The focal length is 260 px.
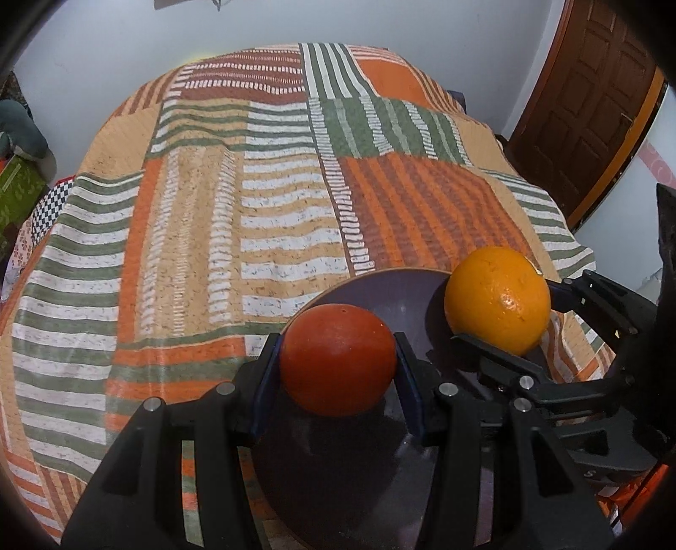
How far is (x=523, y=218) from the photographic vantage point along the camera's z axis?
23.4 cm

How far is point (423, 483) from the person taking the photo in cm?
10.6

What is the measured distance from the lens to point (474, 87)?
1181 millimetres

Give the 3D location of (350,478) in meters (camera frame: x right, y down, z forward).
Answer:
(0.006, 0.109, 0.106)

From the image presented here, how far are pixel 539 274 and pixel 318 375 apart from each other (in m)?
0.124

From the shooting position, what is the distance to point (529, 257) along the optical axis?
203 millimetres

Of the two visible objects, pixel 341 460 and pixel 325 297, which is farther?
pixel 325 297

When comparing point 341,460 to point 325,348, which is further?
point 341,460

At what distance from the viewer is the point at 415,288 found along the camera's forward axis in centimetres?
16.1

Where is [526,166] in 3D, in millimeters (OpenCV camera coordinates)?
(1434, -812, 1489)

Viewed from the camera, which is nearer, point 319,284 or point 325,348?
point 325,348

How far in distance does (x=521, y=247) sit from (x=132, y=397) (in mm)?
344

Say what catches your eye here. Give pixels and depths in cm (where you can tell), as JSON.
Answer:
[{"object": "wooden door", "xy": [592, 93]}, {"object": "red tomato", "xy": [338, 360], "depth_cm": 8.8}, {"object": "striped patchwork blanket", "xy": [262, 203], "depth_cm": 20.2}, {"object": "dark purple plate", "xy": [393, 296], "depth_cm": 15.9}]

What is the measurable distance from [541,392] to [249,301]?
0.521 feet

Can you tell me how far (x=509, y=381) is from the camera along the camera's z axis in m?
0.086

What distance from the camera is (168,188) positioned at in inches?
7.49

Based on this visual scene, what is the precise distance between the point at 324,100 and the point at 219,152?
0.559 feet

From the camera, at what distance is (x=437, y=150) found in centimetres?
28.7
